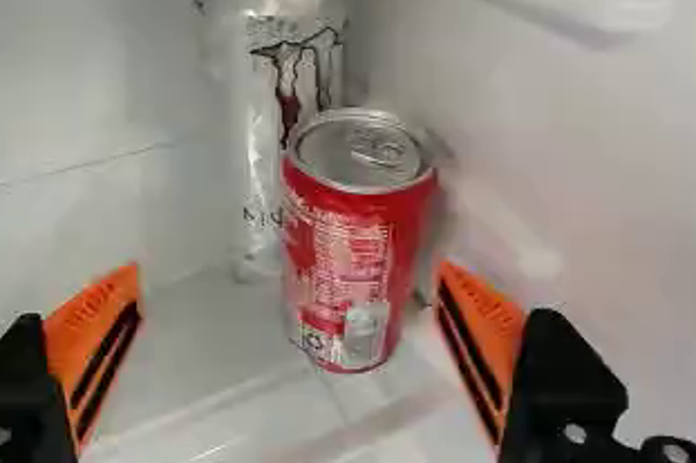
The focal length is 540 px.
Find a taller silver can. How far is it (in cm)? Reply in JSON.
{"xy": [267, 81], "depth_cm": 21.0}
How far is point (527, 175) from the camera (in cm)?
18.1
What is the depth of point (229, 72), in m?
0.21
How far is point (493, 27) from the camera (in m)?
0.18
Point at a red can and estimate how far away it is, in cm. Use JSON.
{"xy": [352, 240], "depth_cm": 18.1}
